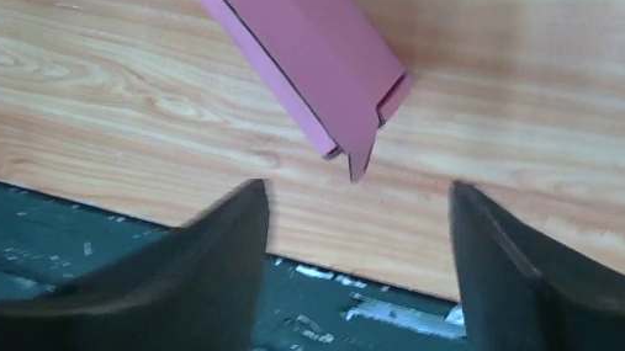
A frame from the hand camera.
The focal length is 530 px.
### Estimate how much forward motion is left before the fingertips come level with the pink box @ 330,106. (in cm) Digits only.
3.5

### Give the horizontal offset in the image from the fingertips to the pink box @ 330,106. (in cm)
left: 0.5

